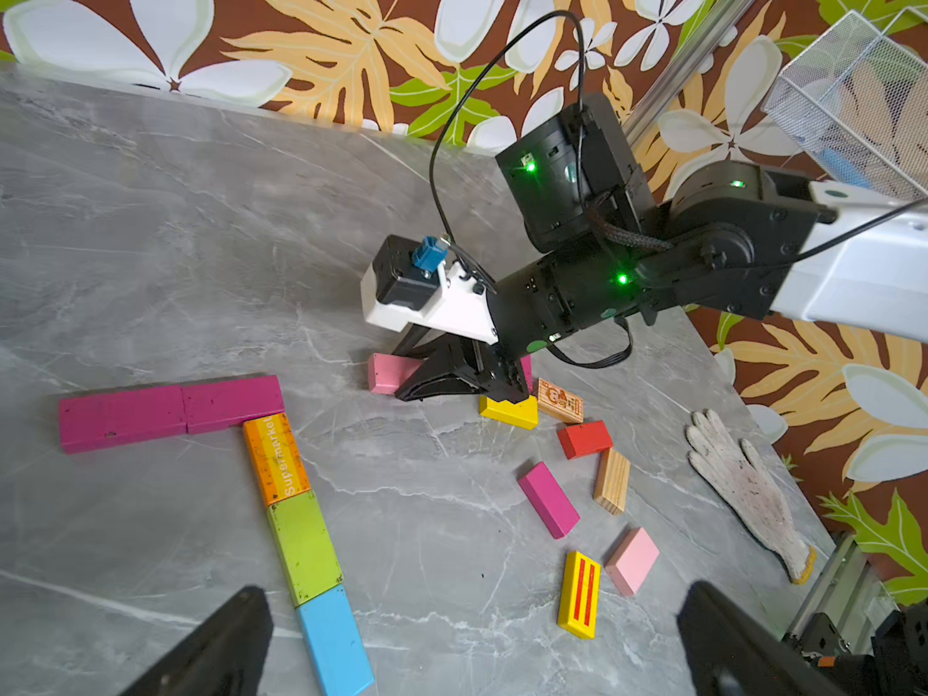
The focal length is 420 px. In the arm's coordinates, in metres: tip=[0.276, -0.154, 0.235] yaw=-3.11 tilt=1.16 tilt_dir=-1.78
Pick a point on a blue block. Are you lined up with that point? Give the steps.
Blue block: at (333, 645)
Where the gripper would land if it went straight down: (294, 668)
Error right in the picture ≈ 0.017 m
Error up in the picture ≈ 0.011 m
Picture right, in the arm's axes = (cos(yaw), sin(yaw)) = (cos(-3.11), sin(-3.11)) = (-1.000, -0.032)
Picture up, in the arm's axes = (-sin(yaw), cos(yaw)) = (0.032, -1.000)
Move = error right · picture right + error up · picture up = 0.017 · (-1.000, -0.032) + 0.011 · (0.032, -1.000) = (-0.017, -0.012) m
Goal = tip + move = (0.276, -0.154) + (-0.017, -0.012) = (0.259, -0.166) m
Length of the move = √((-0.017)² + (-0.012)²) = 0.021 m
Lined up (within 0.02 m)? 0.021 ≥ 0.02, so no
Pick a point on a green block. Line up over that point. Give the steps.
Green block: at (304, 547)
Where the gripper would land if it went straight down: (294, 668)
Error right in the picture ≈ -0.011 m (measured in the arm's xy plane; from this camera angle, the point appears right of the landing spot)
Error up in the picture ≈ 0.060 m
Picture right, in the arm's axes = (cos(yaw), sin(yaw)) = (cos(-3.11), sin(-3.11)) = (-1.000, -0.032)
Picture up, in the arm's axes = (-sin(yaw), cos(yaw)) = (0.032, -1.000)
Move = error right · picture right + error up · picture up = -0.011 · (-1.000, -0.032) + 0.060 · (0.032, -1.000) = (0.013, -0.060) m
Goal = tip + move = (0.276, -0.154) + (0.013, -0.060) = (0.289, -0.214) m
Length of the move = √(0.013² + (-0.060)²) = 0.061 m
Lined up already (within 0.02 m)? 0.061 ≥ 0.02, so no
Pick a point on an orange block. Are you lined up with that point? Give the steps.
Orange block: at (276, 458)
Where the gripper would land if it went straight down: (294, 668)
Error right in the picture ≈ -0.043 m
Error up in the picture ≈ 0.111 m
Picture right, in the arm's axes = (cos(yaw), sin(yaw)) = (cos(-3.11), sin(-3.11)) = (-1.000, -0.032)
Picture up, in the arm's axes = (-sin(yaw), cos(yaw)) = (0.032, -1.000)
Move = error right · picture right + error up · picture up = -0.043 · (-1.000, -0.032) + 0.111 · (0.032, -1.000) = (0.047, -0.110) m
Goal = tip + move = (0.276, -0.154) + (0.047, -0.110) = (0.323, -0.264) m
Length of the move = √(0.047² + (-0.110)²) = 0.120 m
Lined up (within 0.02 m)? 0.120 ≥ 0.02, so no
